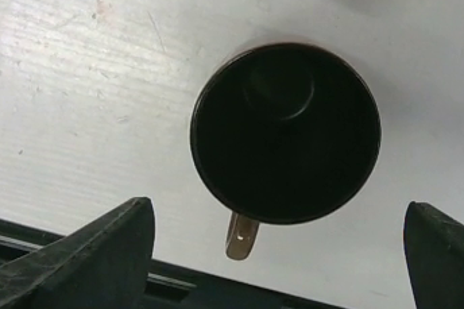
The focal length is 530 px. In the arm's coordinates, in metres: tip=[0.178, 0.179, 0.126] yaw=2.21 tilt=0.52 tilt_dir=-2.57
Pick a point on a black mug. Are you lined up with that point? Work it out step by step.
Black mug: pixel (285, 135)
Going straight down, the gripper lands at: (271, 98)
Offset right in the picture ≈ 0.007 m
Offset up in the picture ≈ -0.016 m
Picture right, in the arm's axes = (cos(yaw), sin(yaw)) = (cos(2.21), sin(2.21)) = (-0.597, 0.803)
Picture up, in the arm's axes = (-sin(yaw), cos(yaw)) = (-0.803, -0.597)
Move = offset right · picture right + offset up · picture up = 0.007 · (-0.597, 0.803) + (-0.016) · (-0.803, -0.597) = (0.009, 0.015) m
New position = tip + move = (0.178, 0.179) + (0.009, 0.015) = (0.187, 0.194) m
Length of the move = √(0.009² + 0.015²) = 0.017 m
Lined up (within 0.02 m)? 0.017 < 0.02, so yes
